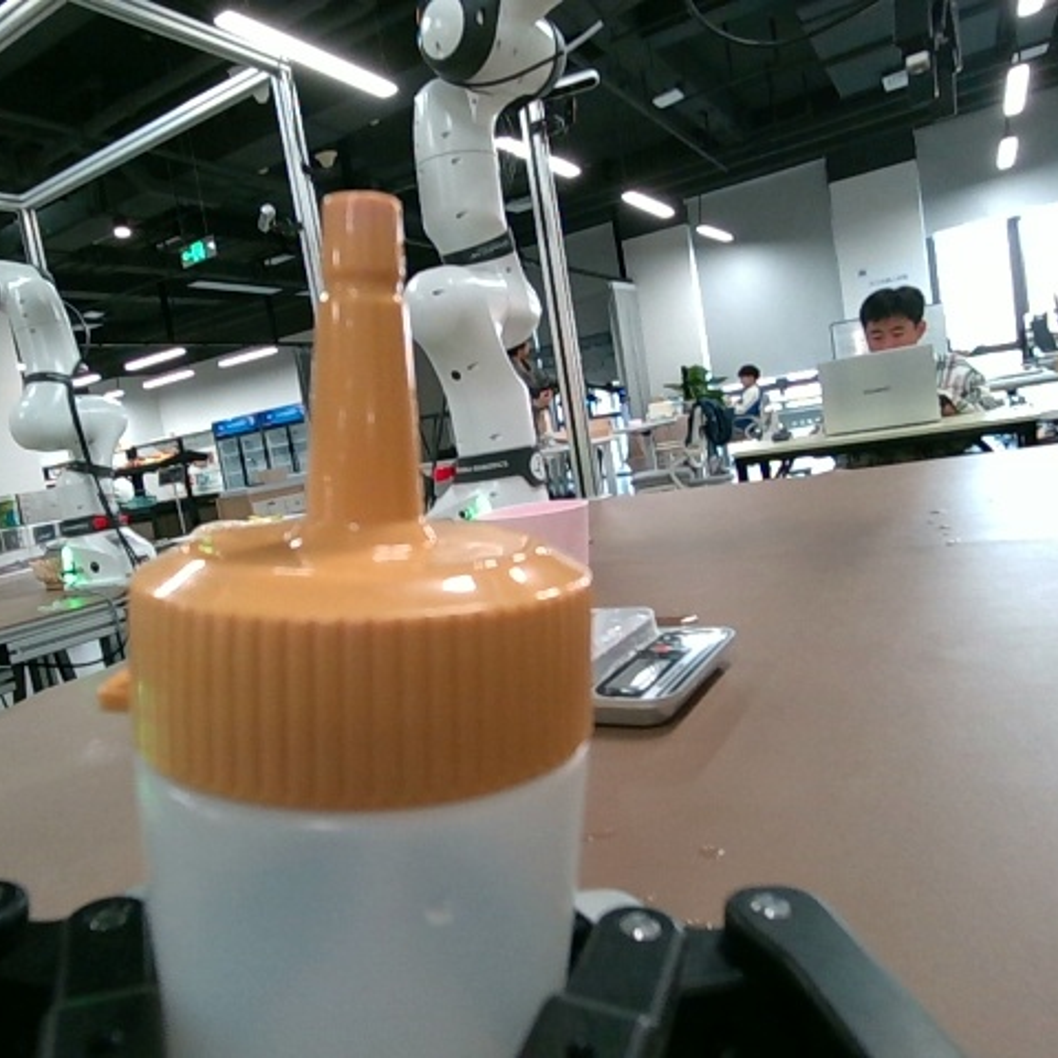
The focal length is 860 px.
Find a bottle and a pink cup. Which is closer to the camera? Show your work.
Bottle: pixel (362, 761), depth ~ 7.3 cm
Pink cup: pixel (558, 523), depth ~ 53.0 cm
Compare the depths: 7.3 < 53.0
Answer: bottle
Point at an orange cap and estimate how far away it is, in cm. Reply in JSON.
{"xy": [362, 655], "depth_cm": 7.3}
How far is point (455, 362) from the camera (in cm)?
109.9
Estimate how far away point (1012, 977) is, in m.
0.24
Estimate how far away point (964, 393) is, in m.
2.51
